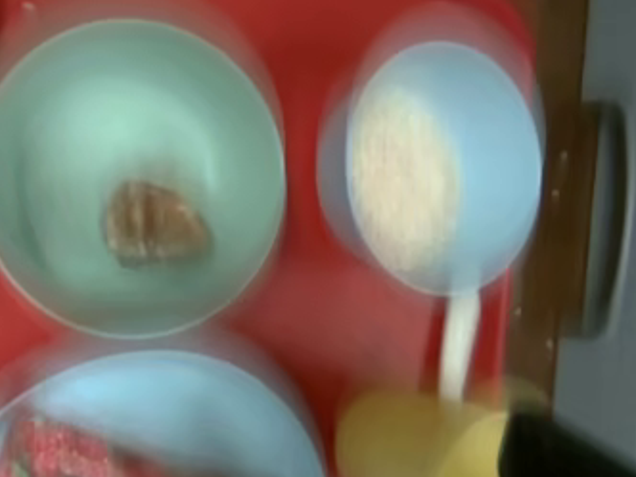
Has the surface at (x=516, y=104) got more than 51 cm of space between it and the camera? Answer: no
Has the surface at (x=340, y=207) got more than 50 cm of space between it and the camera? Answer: no
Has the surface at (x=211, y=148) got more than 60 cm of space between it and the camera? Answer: no
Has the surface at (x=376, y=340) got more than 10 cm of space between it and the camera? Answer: yes
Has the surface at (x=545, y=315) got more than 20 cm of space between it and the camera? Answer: yes
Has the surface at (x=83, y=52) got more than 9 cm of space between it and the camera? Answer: yes
